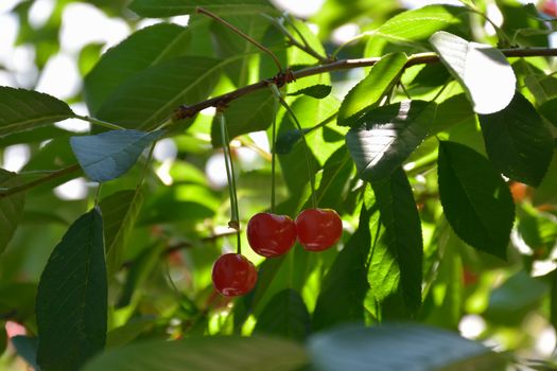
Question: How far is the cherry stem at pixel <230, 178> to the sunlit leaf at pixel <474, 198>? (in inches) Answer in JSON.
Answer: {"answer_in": 4}

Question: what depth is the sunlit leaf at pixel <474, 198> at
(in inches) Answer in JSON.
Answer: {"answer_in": 24}

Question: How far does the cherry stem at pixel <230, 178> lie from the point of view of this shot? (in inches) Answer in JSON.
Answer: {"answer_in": 24}

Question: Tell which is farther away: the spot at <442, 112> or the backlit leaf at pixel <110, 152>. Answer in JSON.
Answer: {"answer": "spot at <442, 112>"}

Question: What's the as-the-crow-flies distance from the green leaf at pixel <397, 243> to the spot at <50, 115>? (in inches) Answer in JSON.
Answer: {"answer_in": 7}

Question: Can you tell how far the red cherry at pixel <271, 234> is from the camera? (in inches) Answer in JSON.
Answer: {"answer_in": 24}

